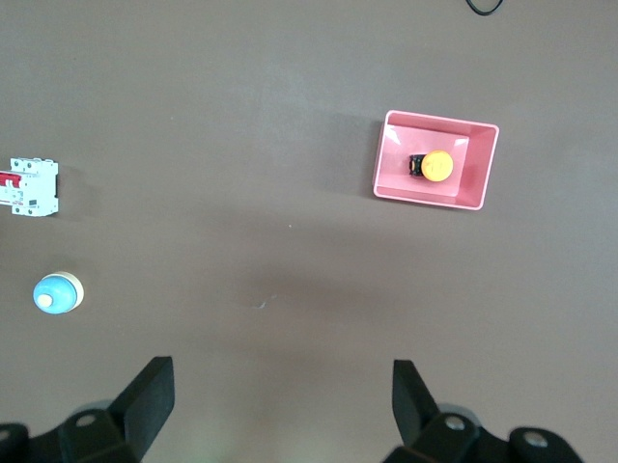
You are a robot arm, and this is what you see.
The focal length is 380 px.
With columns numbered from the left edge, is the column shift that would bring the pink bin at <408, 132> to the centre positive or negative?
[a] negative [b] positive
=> [a]
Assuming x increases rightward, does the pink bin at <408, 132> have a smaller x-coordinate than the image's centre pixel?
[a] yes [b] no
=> [b]
